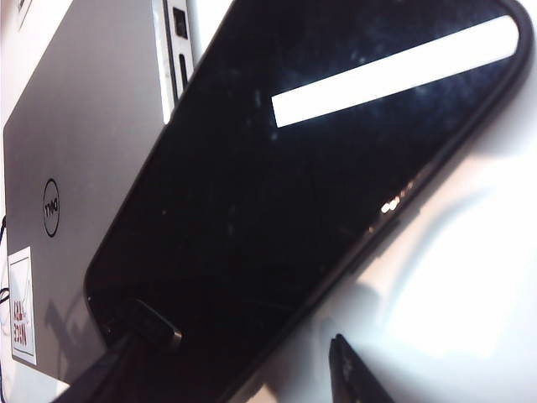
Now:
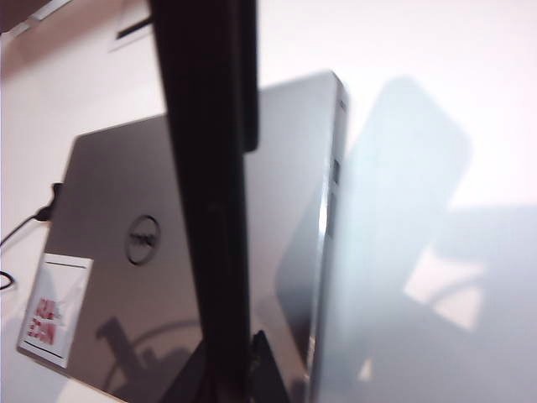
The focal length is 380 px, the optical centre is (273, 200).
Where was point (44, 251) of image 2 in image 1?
[8, 254]
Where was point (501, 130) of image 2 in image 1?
out of view
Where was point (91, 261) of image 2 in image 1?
[29, 248]
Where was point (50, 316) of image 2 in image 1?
[21, 317]
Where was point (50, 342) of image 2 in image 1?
[25, 343]
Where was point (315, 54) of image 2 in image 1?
out of view
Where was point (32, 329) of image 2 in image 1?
[15, 334]
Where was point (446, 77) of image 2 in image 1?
out of view
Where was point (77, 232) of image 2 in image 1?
[19, 224]
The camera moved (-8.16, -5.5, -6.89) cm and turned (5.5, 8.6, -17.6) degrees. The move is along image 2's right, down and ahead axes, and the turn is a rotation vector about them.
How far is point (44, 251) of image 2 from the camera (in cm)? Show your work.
Match in image 1: (8, 254)
Lens distortion: small
With the camera's turn undone = (8, 254) rotated by (-5.5, -8.6, 17.6) degrees = (-100, 196)
Parallax in x = -100 - 44 = -144 px
Pixels from centre = -100 - 273 = -373 px
Depth = (focal length · move right - pixels from centre · move ahead) / parallax = (380 · (-8.16) - (-373) · (-6.89)) / (-144) = (-3100.8 - 2569.97) / (-144) = -5670.77 / (-144) = 39.4 cm
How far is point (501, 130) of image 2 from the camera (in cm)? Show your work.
Match in image 1: out of view, so can't triangulate
Depth ≈ 19.4 cm
